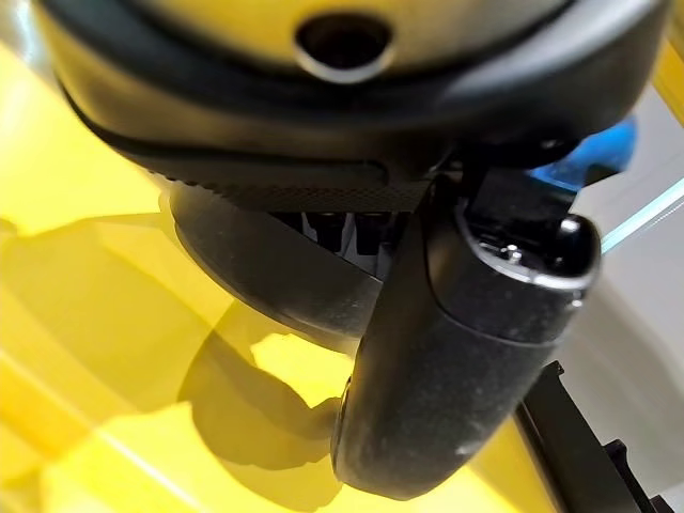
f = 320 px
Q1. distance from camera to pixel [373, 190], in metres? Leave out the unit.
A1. 0.070

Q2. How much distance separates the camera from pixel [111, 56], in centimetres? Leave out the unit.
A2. 4.4

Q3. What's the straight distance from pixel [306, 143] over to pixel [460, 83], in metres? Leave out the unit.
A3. 0.026

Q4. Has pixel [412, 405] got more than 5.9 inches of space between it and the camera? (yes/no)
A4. no

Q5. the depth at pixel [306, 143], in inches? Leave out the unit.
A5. 2.1

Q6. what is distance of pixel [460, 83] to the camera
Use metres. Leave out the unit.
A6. 0.048

